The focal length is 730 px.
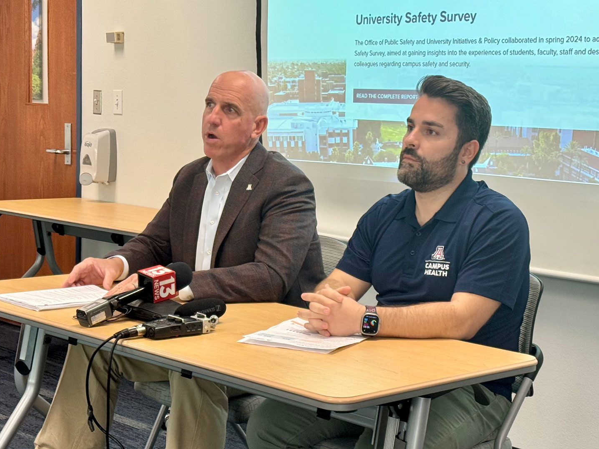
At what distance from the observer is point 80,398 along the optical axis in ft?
6.69

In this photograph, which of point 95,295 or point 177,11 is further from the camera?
point 177,11

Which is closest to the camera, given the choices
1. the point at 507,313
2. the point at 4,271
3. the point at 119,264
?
the point at 507,313

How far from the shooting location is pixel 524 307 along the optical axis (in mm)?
1952

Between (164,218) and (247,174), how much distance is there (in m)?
0.39

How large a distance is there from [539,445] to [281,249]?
1.38m

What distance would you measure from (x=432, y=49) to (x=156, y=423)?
1769 millimetres

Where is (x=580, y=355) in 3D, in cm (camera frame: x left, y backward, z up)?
(-103, -268, -48)

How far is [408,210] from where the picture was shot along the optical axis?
6.97 ft

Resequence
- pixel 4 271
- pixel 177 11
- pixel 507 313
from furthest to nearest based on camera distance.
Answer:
pixel 4 271, pixel 177 11, pixel 507 313

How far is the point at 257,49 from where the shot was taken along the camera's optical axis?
140 inches

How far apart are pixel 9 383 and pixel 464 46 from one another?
2719 millimetres

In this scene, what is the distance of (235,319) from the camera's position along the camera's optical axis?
73.3 inches

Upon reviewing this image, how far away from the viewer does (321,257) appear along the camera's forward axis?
2.47 metres

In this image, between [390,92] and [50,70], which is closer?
[390,92]

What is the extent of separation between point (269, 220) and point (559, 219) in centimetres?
109

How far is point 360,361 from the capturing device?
150cm

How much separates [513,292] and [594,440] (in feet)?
3.80

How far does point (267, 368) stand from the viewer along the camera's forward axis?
4.68 feet

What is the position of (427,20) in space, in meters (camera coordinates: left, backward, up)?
(-0.51, -2.90, 0.81)

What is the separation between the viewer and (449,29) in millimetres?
2845

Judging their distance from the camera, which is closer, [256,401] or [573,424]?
[256,401]

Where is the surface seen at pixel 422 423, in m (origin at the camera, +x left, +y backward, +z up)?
(-0.25, -1.47, -0.40)
